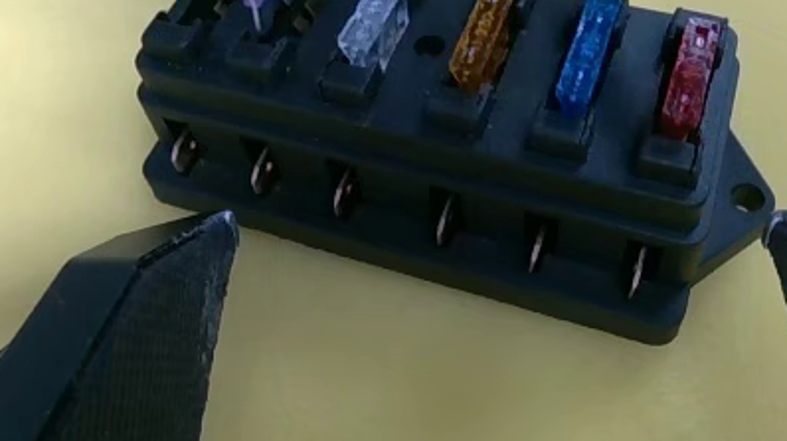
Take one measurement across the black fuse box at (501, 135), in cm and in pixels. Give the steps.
Physical size ≈ 10.7 cm
Edges: (142, 46), (771, 203)
Apparent size = √((771 − 142)² + (203 − 46)²) = 648 px
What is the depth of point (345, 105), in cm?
12.2
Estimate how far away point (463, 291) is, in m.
0.131
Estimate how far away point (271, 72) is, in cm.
12.3
